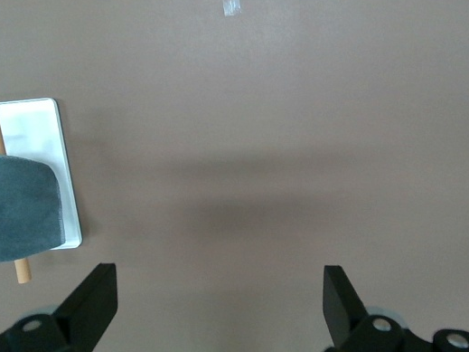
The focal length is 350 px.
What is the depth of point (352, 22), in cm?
50.0
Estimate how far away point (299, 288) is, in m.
0.57
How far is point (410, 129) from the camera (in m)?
0.52
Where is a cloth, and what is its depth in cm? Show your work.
Location: (7, 209)
Edge pixels: (8, 156), (8, 260)
Span in the image = 260 - 156 = 104 px
Real span ~ 13.2 cm
Depth = focal length * real span / span in the image = 350 * 13.2 / 104 = 44.4 cm
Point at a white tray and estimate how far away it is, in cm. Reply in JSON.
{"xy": [31, 128], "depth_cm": 53.4}
